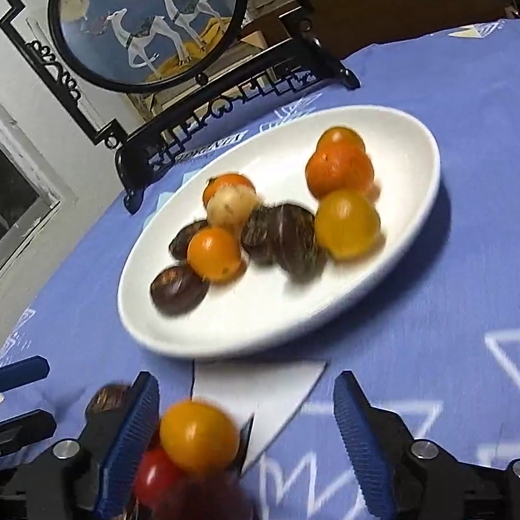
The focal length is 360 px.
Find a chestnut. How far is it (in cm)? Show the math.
Position in the image: (178, 290)
Endpoints: (159, 310), (193, 271)
Apparent size = √((193 - 159)² + (310 - 271)²) = 52 px
True size ≈ 3.6 cm
Distance = focal length · true size / apparent size = 360 · 3.6 / 52 = 24.9 cm
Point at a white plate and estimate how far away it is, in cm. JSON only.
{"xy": [263, 309], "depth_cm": 21.7}
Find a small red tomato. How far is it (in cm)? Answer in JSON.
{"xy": [158, 474], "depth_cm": 14.8}
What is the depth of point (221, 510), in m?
0.113
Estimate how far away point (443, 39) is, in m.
0.411
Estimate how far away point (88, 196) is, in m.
1.384
